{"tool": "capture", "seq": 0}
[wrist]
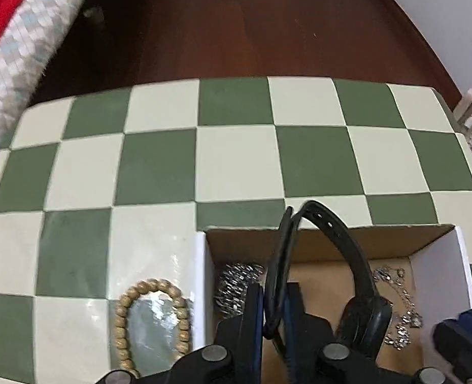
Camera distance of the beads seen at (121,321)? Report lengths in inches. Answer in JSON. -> {"value_in": 8}
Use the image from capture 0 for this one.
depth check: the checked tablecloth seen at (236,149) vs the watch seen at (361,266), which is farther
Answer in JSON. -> {"value": "checked tablecloth"}
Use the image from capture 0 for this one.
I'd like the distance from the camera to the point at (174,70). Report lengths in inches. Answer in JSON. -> {"value_in": 38}
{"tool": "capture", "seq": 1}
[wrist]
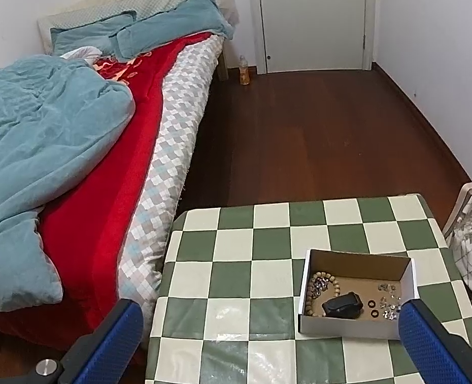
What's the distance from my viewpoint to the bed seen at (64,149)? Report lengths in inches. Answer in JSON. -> {"value_in": 30}
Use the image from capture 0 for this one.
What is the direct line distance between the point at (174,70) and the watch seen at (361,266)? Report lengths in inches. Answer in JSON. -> {"value_in": 39}
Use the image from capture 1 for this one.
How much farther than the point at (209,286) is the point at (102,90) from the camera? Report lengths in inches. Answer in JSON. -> {"value_in": 15}
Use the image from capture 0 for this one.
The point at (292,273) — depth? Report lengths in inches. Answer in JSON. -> {"value_in": 9}
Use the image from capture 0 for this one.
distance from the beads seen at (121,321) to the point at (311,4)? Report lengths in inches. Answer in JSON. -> {"value_in": 57}
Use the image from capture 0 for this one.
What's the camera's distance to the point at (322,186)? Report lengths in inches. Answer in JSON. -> {"value_in": 11}
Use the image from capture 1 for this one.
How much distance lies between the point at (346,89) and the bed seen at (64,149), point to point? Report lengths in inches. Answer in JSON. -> {"value_in": 75}
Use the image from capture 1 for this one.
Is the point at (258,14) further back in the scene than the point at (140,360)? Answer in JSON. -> {"value": true}
